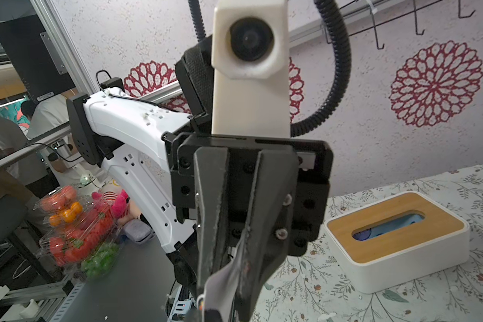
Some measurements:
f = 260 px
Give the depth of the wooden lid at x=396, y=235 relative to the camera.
Approximately 16.9 inches.
